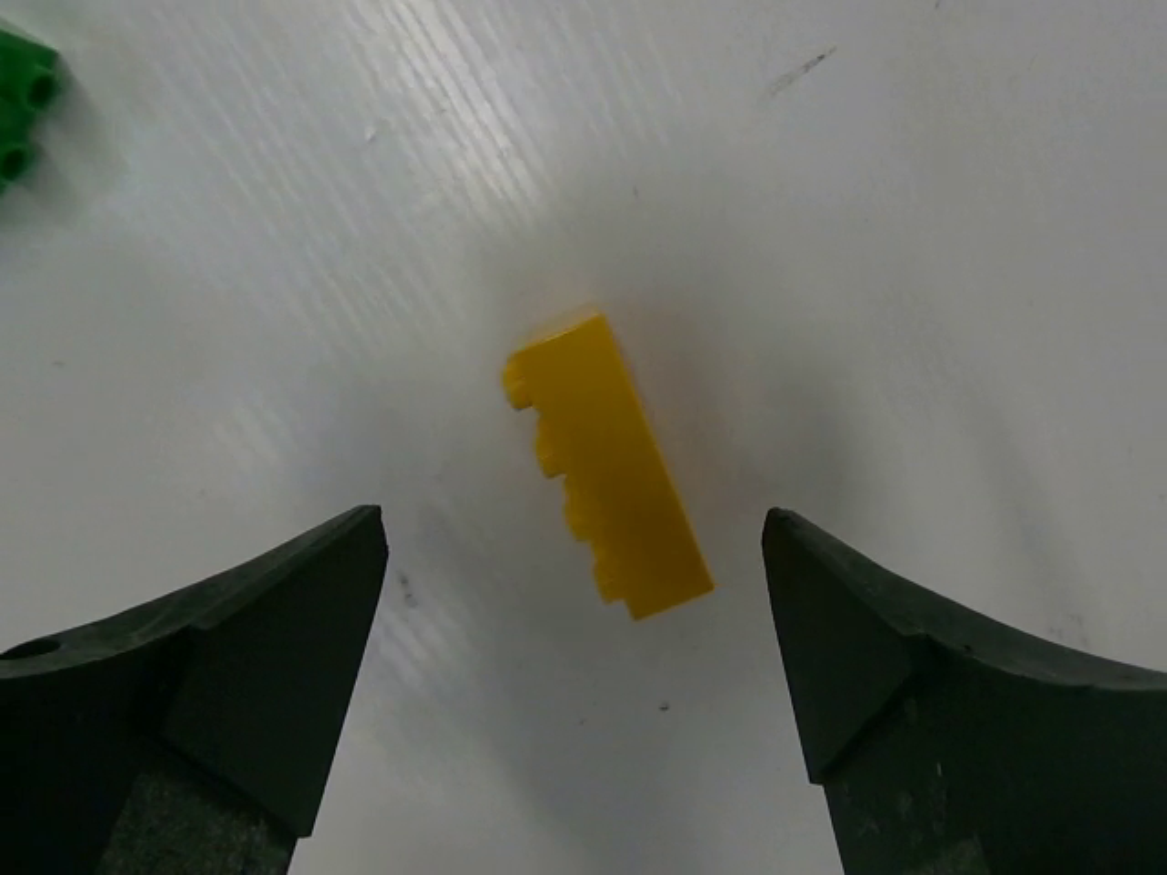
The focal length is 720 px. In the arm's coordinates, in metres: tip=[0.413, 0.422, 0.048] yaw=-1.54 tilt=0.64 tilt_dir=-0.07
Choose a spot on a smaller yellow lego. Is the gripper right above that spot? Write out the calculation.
Smaller yellow lego: pixel (593, 438)
Spot straight below the gripper: (570, 511)
Error right in the image ≈ 0.004 m
Error up in the image ≈ 0.016 m
Image right, in the arm's axes = (cos(yaw), sin(yaw)) = (cos(-1.54), sin(-1.54)) = (0.031, -1.000)
Image up, in the arm's axes = (-sin(yaw), cos(yaw)) = (1.000, 0.031)
Move = error right * image right + error up * image up = 0.004 * (0.031, -1.000) + 0.016 * (1.000, 0.031) = (0.016, -0.004) m
Target = tip + move = (0.413, 0.422) + (0.016, -0.004) = (0.429, 0.418) m
Length of the move = sqrt(0.016^2 + (-0.004)^2) = 0.016 m
Lined up (within 0.02 m)? 0.016 < 0.02, so yes
